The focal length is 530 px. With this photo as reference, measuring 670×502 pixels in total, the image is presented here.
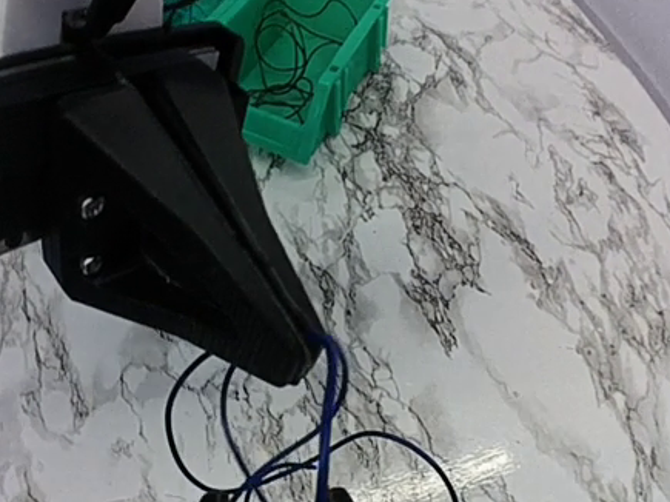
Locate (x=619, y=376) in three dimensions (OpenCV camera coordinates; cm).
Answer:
(21.5, 9.2, 35.3)

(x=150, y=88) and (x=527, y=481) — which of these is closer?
(x=150, y=88)

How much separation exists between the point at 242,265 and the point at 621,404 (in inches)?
13.61

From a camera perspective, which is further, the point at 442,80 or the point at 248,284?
the point at 442,80

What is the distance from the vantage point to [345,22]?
47.1 cm

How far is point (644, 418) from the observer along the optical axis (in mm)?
338

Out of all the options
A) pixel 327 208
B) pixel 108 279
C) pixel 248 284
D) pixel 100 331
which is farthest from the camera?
pixel 327 208

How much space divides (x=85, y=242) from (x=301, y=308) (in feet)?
0.195

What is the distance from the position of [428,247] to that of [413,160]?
0.082 metres

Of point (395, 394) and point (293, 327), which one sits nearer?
point (293, 327)

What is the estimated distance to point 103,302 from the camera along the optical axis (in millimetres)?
137

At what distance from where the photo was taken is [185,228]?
0.109 m

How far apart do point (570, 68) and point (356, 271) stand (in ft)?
1.079

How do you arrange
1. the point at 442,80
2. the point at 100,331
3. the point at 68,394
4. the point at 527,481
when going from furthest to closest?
the point at 442,80
the point at 100,331
the point at 68,394
the point at 527,481

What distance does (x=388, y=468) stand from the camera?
327 millimetres

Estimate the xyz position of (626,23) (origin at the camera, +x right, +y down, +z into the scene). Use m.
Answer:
(0.348, -0.260, 0.523)

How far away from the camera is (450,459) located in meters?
0.329

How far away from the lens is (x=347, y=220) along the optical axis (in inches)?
16.26

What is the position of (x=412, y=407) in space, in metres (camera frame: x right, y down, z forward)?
(0.053, 0.105, 0.346)

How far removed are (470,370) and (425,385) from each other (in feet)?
0.112

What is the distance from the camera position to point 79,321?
371 millimetres

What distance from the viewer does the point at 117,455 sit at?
32.6cm

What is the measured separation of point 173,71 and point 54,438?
31.5 cm
